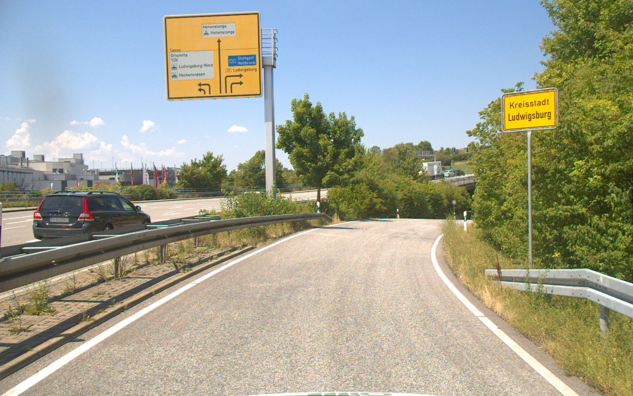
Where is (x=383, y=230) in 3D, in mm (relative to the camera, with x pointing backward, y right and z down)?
(-24825, 2883, 1597)

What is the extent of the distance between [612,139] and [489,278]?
3.03m

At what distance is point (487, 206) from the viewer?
16977 mm

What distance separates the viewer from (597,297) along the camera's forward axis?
220 inches

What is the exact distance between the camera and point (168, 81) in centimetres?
2327

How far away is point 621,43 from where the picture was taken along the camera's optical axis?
764 cm

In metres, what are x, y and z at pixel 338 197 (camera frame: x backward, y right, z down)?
(-42.72, 1.37, 0.22)

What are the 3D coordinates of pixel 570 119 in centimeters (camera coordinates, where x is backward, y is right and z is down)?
(-902, 421, -121)

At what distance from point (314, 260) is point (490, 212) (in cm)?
755

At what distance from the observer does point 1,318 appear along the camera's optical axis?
5.93 m

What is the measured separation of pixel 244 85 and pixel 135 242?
15.4 metres

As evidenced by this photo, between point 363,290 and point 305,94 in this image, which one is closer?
point 363,290

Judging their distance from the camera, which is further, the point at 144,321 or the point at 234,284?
the point at 234,284

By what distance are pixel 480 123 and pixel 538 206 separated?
21.4 feet

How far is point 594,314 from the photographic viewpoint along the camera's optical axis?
5.73m

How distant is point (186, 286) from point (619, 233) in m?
6.93

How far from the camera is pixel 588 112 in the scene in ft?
29.2

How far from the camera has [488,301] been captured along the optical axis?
8.07 metres

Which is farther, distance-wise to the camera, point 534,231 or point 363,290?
point 534,231

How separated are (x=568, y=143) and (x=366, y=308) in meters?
4.78

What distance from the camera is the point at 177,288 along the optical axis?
8.49 meters

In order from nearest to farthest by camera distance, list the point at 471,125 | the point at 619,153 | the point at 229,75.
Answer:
1. the point at 619,153
2. the point at 471,125
3. the point at 229,75

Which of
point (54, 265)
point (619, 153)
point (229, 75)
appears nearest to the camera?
point (54, 265)
